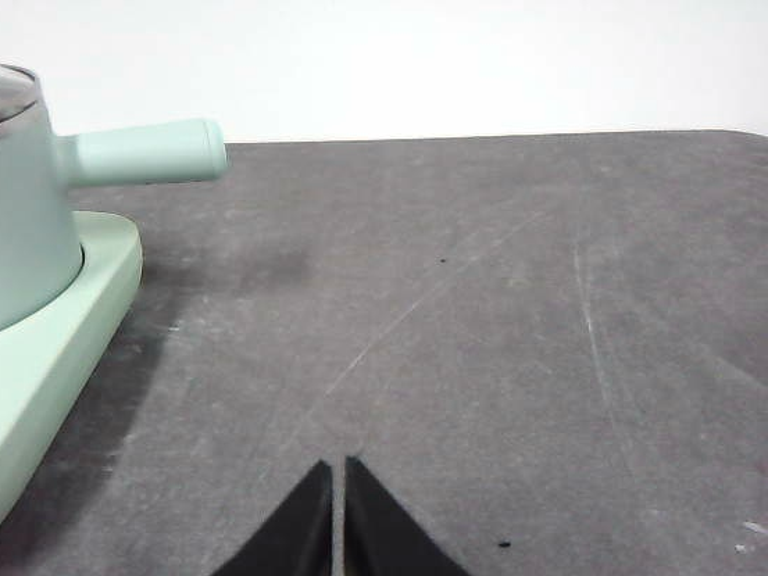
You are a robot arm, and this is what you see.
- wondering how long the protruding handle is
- 8.0 cm
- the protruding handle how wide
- 2.8 cm
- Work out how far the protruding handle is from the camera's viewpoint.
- 31.6 cm
